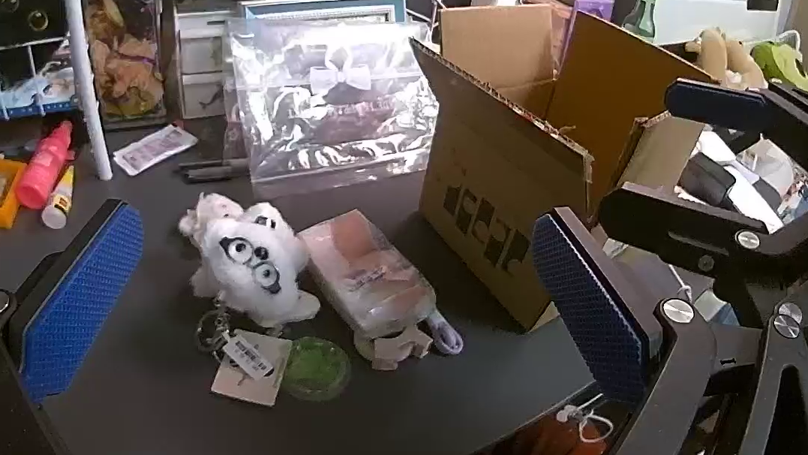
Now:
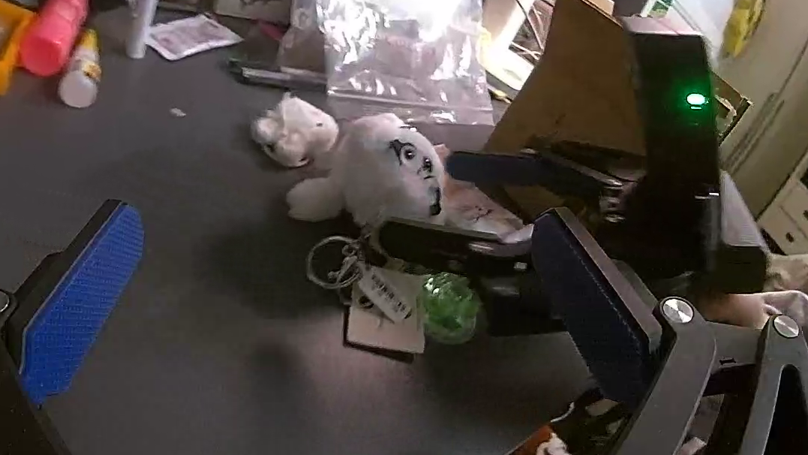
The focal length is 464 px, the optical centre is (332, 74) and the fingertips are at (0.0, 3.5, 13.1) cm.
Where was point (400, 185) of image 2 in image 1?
[229, 275]
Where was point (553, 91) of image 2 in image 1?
[457, 142]
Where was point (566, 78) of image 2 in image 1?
[462, 126]
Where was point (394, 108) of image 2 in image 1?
[334, 176]
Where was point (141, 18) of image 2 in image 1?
[98, 150]
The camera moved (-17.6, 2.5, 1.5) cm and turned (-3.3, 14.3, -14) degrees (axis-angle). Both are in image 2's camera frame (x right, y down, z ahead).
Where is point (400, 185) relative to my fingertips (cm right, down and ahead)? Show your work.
In image 1: (229, 275)
Lens distortion: noticeable, but triangulation still works here
With the camera's turn undone = (229, 275) rotated by (3.3, -14.3, 14) degrees = (54, 216)
Shift in x = 54 - 400 = -346 px
Pixels from centre = 54 - 332 = -278 px
Depth = (focal length · move right - pixels from centre · move ahead) / shift = (464 · (-17.6) - (-278) · 1.5) / (-346) = (-8166.4 - (-417)) / (-346) = -7749.4 / (-346) = 22.4 cm
Right of the camera ≈ 3.4 cm
Down from the camera ≈ 5.5 cm
From the fingertips = (right, down, depth) - fingertips = (3.4, 5.5, 22.4) - (0.0, 3.5, 13.1) = (3.4, 2.0, 9.3) cm
Between the fingers? no
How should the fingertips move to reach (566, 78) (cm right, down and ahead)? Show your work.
In image 1: (462, 126)
Lens distortion: too large to triangulate
Estimated depth ≈ 31.9 cm
Right of the camera ≈ 17.7 cm
Down from the camera ≈ 0.3 cm
From the fingertips = (right, down, depth) - fingertips = (17.7, 0.3, 31.9) - (0.0, 3.5, 13.1) = (17.7, -3.2, 18.8) cm
Between the fingers? no
